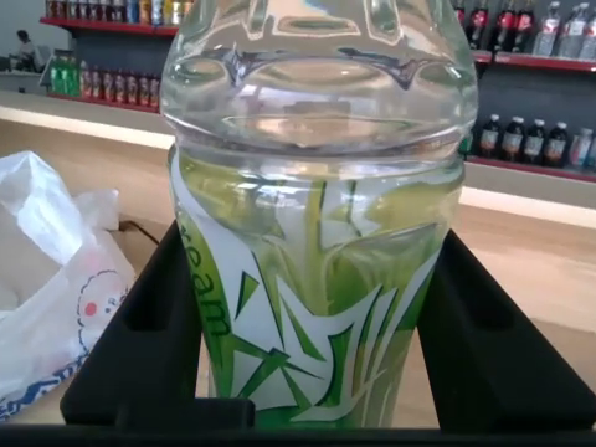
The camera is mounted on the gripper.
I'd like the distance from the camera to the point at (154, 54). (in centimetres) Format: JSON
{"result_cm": 230.7}
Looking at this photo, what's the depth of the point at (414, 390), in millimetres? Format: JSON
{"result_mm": 369}
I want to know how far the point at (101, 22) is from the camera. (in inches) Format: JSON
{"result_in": 78.8}
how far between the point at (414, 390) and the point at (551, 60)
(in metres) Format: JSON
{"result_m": 1.809}
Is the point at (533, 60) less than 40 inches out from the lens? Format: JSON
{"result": false}
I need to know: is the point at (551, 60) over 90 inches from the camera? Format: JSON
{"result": false}
